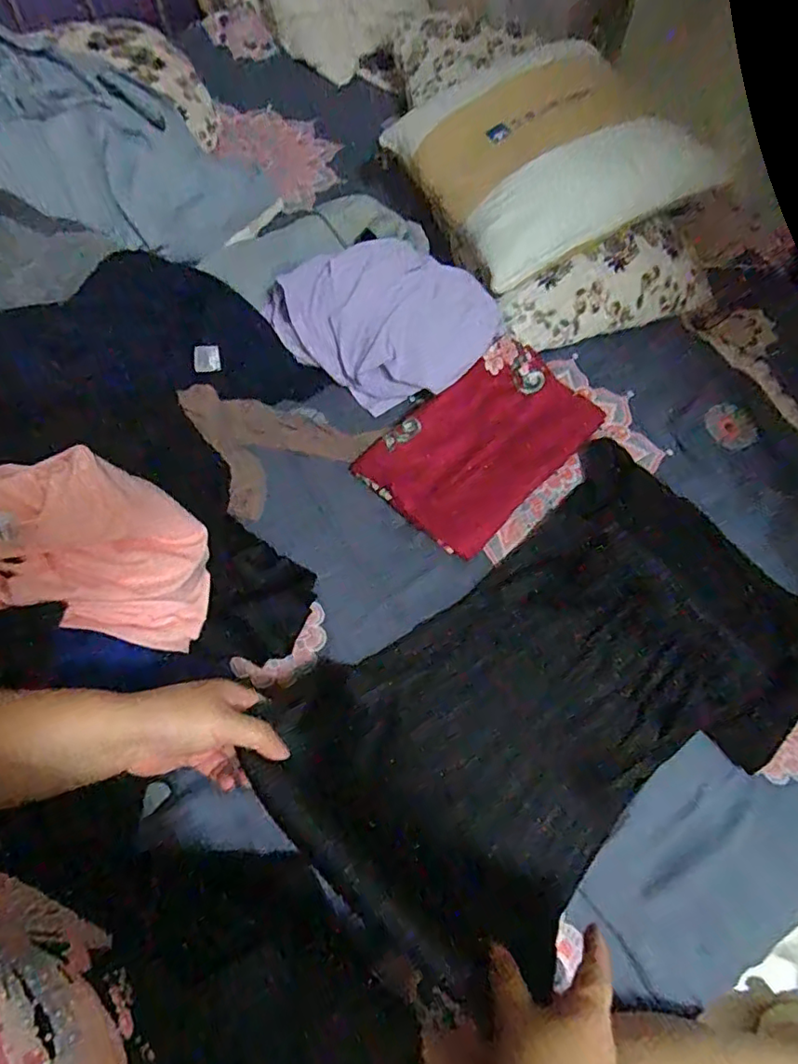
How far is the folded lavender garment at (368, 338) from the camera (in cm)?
73.6
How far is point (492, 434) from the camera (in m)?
0.69
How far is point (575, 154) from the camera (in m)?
0.73
